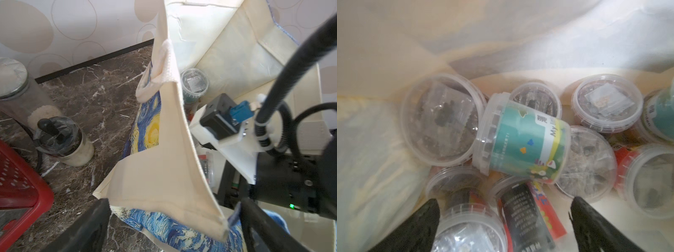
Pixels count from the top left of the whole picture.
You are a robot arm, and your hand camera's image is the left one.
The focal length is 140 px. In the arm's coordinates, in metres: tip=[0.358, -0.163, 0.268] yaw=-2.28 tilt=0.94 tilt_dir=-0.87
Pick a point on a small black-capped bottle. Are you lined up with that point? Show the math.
Small black-capped bottle: at (61, 139)
Spot straight below the gripper: (150, 201)
Gap right in the image ≈ -0.157 m
Gap up in the image ≈ 0.085 m
Image right, in the arm's axes = (cos(yaw), sin(yaw)) = (cos(-2.28), sin(-2.28)) = (-0.651, -0.759)
Image up, in the arm's axes = (-sin(yaw), cos(yaw)) = (0.759, -0.651)
Move = gap right × image right + gap up × image up = -0.157 × (-0.651, -0.759) + 0.085 × (0.759, -0.651) = (0.167, 0.064) m
Goal = tip + move = (0.358, -0.163) + (0.167, 0.064) = (0.525, -0.099) m
Length of the move = √(0.167² + 0.064²) = 0.179 m
Lined up (within 0.02 m)? 0.179 ≥ 0.02, so no
